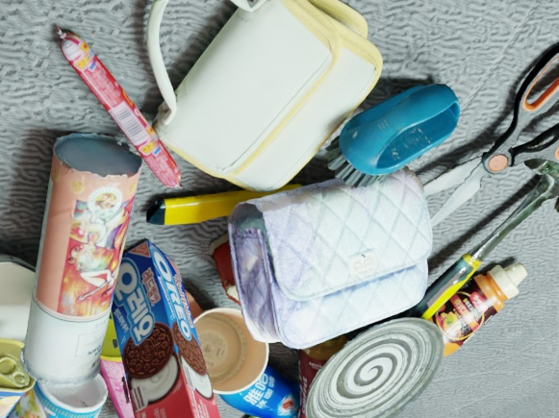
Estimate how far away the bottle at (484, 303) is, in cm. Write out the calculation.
Opposite edges: (443, 341), (525, 266)
Physical size across the line of sight: about 13.0 cm
Size in the image = sqrt((525 - 443)^2 + (341 - 266)^2) = 111 px
Focal length: about 880 px
Depth = focal length * physical size / size in the image = 880 * 13.0 / 111 = 103.1 cm
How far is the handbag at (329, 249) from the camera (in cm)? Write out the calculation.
Opposite edges: (236, 284), (433, 234)
Physical size across the line of sight: about 18.1 cm
Size in the image = sqrt((433 - 236)^2 + (284 - 234)^2) = 203 px
Depth = focal length * physical size / size in the image = 880 * 18.1 / 203 = 78.5 cm
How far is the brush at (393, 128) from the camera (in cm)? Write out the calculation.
Opposite edges: (328, 166), (458, 102)
Physical size across the line of sight: about 11.9 cm
Size in the image = sqrt((458 - 328)^2 + (166 - 102)^2) = 145 px
Depth = focal length * physical size / size in the image = 880 * 11.9 / 145 = 72.2 cm
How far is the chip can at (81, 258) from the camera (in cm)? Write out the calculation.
Opposite edges: (101, 135), (64, 385)
Physical size across the line of sight: about 21.0 cm
Size in the image = sqrt((101 - 64)^2 + (385 - 135)^2) = 253 px
Depth = focal length * physical size / size in the image = 880 * 21.0 / 253 = 73.0 cm
